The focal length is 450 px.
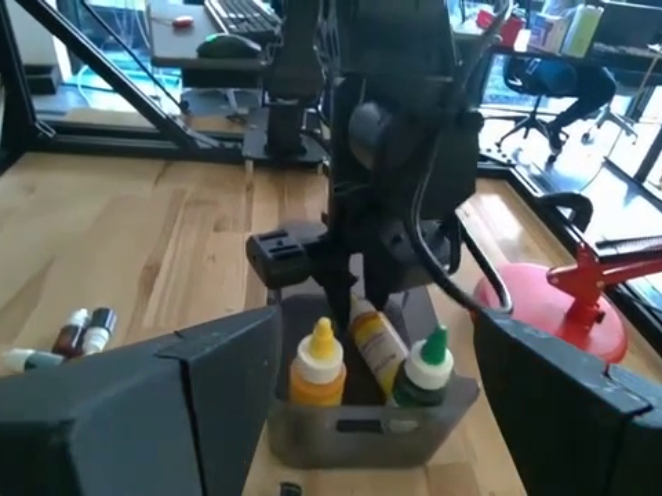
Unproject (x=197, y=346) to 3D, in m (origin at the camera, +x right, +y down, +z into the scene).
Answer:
(-0.021, 0.016, 0.071)

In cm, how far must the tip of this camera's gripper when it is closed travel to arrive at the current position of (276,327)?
2.7

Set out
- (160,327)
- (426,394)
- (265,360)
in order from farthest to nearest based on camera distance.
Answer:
(160,327), (426,394), (265,360)

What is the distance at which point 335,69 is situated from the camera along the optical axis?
266 millimetres

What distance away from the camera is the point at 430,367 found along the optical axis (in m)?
0.263

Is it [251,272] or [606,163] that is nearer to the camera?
[251,272]

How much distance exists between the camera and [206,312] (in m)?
0.417

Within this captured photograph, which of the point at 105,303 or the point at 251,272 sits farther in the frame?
the point at 251,272

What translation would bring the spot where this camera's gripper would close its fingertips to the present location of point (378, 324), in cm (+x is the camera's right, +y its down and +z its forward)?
(2.4, 4.1, 24.2)

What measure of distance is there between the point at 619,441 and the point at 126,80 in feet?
2.161

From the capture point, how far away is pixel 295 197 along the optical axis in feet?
1.992

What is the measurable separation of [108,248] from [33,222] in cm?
9.9

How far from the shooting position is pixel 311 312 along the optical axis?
1.403ft

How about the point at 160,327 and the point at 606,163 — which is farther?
the point at 606,163

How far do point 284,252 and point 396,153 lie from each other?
123 millimetres

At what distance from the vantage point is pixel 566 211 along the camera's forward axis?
0.629 m

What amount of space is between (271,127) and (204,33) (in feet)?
1.567

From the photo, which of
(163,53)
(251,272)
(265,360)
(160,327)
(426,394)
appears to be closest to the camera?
(265,360)

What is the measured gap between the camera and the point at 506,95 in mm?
3208

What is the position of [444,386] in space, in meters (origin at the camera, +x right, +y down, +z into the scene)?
(0.068, 0.083, 0.266)

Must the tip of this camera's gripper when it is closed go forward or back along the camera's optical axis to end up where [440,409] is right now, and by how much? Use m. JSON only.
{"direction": "forward", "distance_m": 0.154}

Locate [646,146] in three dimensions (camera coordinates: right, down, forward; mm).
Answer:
(2265, -728, 3137)

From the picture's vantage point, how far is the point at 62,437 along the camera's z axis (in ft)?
0.119

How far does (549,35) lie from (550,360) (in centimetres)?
245.1

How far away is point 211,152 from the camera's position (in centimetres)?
65.8

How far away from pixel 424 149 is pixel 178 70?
2.637ft

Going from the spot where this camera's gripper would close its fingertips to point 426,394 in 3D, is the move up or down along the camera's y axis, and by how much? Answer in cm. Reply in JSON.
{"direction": "down", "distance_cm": 6.9}
